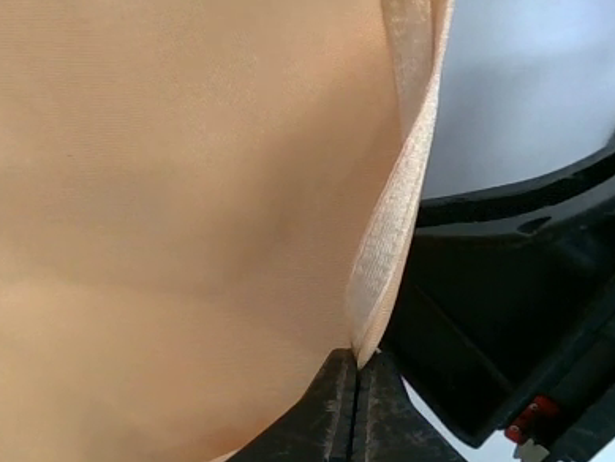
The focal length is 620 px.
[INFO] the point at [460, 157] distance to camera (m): 0.235
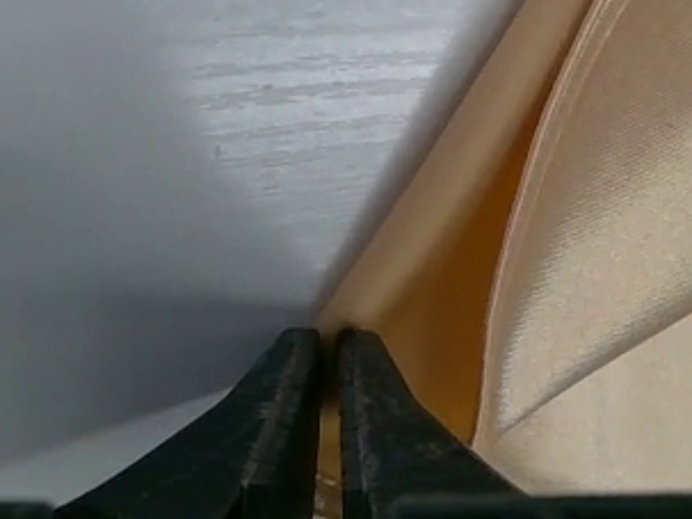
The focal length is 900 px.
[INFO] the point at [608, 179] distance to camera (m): 0.151
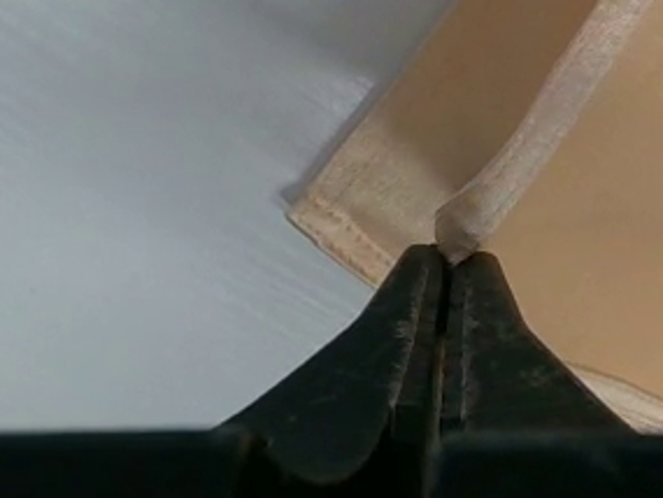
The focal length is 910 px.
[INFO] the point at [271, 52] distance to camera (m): 0.168
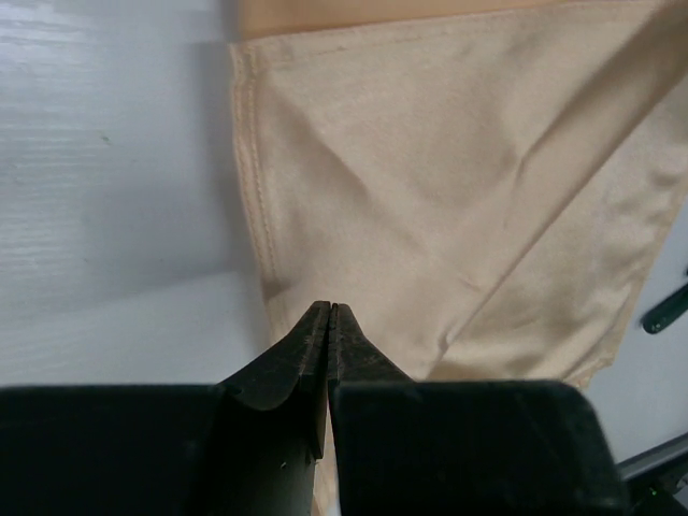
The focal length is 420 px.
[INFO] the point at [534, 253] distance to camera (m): 0.220
